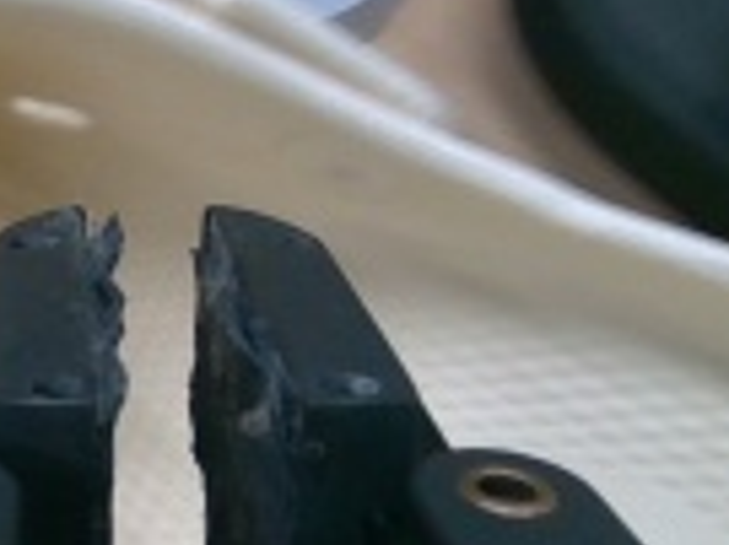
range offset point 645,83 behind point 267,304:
124 millimeters
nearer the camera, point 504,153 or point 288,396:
point 288,396
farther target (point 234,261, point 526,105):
point 526,105
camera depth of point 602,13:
217 millimeters
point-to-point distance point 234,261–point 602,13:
141 millimeters
